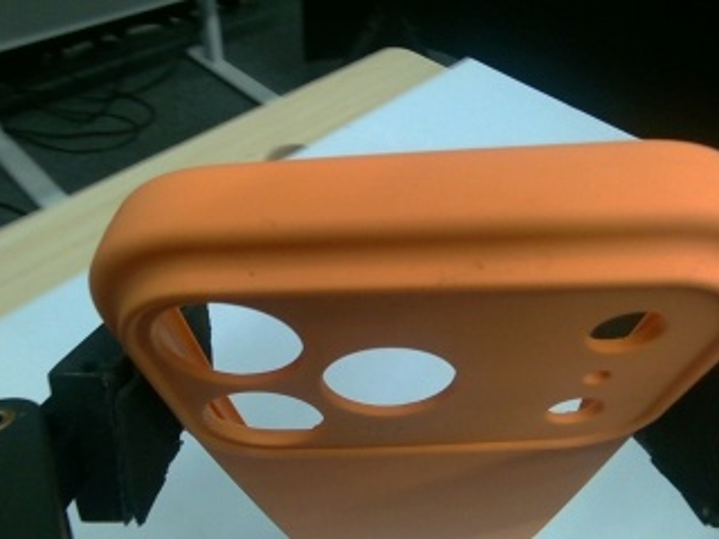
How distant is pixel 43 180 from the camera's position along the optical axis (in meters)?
1.309

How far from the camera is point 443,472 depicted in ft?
0.278

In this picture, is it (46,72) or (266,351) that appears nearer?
(266,351)

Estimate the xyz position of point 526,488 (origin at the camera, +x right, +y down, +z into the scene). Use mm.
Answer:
(31, 41, 91)

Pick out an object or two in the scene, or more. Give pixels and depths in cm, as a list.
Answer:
- orange case (441,270): 4.7 cm

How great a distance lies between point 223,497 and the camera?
0.236 m

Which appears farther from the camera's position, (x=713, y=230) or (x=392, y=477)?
(x=392, y=477)

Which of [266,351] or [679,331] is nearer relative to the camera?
[679,331]

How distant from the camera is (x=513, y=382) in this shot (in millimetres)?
63

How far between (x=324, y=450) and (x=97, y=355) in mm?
37

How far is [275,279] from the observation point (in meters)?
0.048

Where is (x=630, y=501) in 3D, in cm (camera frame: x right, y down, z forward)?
(13.9, 12.0, 25.1)

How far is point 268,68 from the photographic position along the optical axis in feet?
5.936

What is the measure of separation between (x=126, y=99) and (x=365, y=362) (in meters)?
1.662

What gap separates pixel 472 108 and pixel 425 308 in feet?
1.490

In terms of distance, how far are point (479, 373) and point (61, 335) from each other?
0.961 feet

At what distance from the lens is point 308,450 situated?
78 mm

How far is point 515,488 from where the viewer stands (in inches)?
3.57
